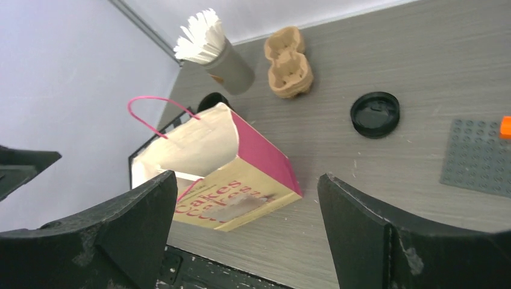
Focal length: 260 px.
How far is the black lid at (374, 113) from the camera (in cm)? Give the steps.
Actual span ≈ 9.7 cm
Edges: (374, 92), (374, 138)
Span in the image = 138 − 92 = 46 px
Distance = focal length × actual span / span in the image = 260 × 9.7 / 46 = 54.8 cm
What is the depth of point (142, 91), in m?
1.011
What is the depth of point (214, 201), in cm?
46.2
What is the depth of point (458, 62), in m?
0.525
